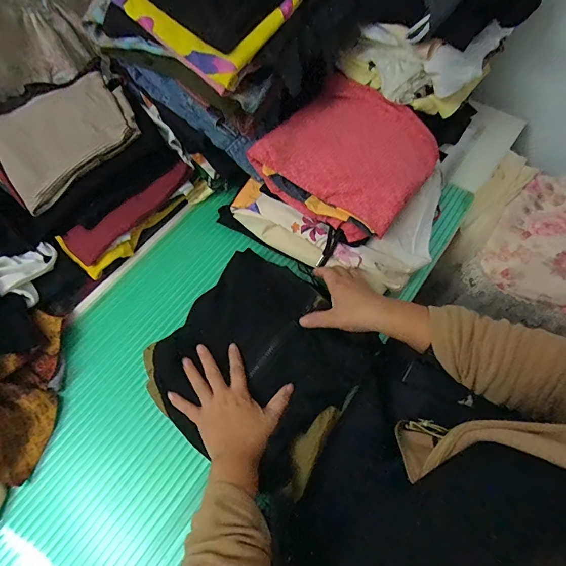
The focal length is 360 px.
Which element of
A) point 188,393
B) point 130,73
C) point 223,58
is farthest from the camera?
point 130,73

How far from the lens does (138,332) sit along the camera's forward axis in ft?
2.000

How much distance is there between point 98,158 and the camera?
568mm

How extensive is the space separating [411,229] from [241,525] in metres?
0.455

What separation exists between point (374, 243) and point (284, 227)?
14.5 centimetres

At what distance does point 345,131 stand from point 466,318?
1.101ft

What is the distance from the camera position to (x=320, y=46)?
0.543 meters

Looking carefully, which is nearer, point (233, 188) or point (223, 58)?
point (223, 58)

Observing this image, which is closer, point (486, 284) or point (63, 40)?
point (486, 284)

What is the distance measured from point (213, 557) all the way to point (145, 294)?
41.6 cm

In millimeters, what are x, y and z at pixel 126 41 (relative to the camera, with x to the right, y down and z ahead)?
(-225, -346, 524)

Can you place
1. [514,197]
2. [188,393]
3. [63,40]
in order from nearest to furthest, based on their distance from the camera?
[188,393] → [514,197] → [63,40]

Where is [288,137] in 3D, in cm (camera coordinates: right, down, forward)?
(0.9, -22.5, 56.7)

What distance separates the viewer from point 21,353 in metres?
0.508

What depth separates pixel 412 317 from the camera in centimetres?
43.2

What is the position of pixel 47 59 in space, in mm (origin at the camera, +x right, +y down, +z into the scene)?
(-463, -438, 717)

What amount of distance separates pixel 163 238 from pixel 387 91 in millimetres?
445

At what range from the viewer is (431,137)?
0.576m

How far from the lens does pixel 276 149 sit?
21.83 inches

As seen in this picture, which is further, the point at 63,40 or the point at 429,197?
the point at 63,40

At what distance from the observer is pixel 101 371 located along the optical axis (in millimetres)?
568

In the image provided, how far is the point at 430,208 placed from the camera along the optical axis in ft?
1.914

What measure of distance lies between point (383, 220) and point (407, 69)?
24.7 centimetres
